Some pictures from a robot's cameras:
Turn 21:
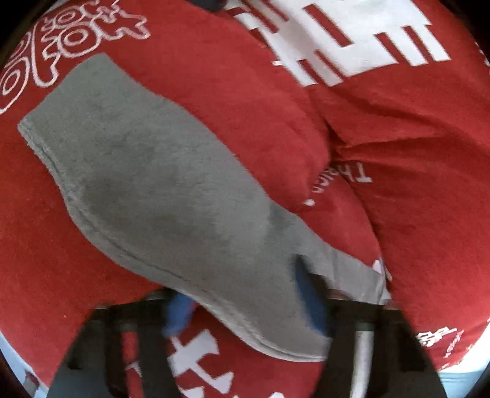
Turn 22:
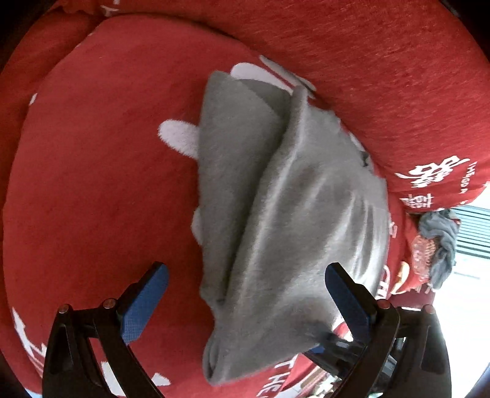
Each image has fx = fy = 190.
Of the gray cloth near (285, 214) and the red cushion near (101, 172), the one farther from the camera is the gray cloth.
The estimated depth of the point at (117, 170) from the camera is 0.091 m.
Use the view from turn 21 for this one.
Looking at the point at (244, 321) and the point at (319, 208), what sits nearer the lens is the point at (244, 321).
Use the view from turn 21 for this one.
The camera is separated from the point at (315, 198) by 0.222 m.
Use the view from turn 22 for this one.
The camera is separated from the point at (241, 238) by 0.118 m.
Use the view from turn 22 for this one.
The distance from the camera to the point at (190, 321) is 0.113 m.
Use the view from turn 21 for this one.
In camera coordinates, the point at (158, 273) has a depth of 0.083 m.
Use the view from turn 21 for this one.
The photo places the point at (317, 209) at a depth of 0.222 m.
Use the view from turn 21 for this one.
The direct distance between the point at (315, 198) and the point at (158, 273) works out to 0.197 m.
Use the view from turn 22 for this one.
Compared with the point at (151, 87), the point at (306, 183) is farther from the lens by 0.055 m.
